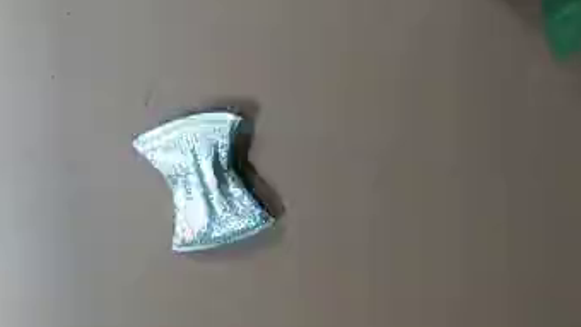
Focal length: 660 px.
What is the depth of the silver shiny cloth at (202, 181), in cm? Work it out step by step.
Actual size: about 11.5 cm
Edges: (183, 119), (222, 243)
Size in the image = sqrt((222 - 183)^2 + (243 - 119)^2) = 130 px
Depth = focal length * actual size / size in the image = 660 * 11.5 / 130 = 58.4 cm
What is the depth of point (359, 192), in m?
0.592
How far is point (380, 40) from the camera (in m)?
0.570
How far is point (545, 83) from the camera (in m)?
0.570
